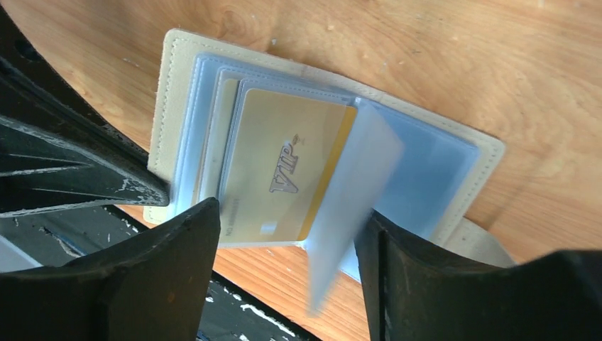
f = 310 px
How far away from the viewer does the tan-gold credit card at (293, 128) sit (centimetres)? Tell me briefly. Along the camera's viewing axis, the tan-gold credit card at (293, 128) is 13.5 centimetres out.
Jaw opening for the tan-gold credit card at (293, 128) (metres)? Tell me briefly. The real width of the tan-gold credit card at (293, 128) is roughly 0.052 metres.
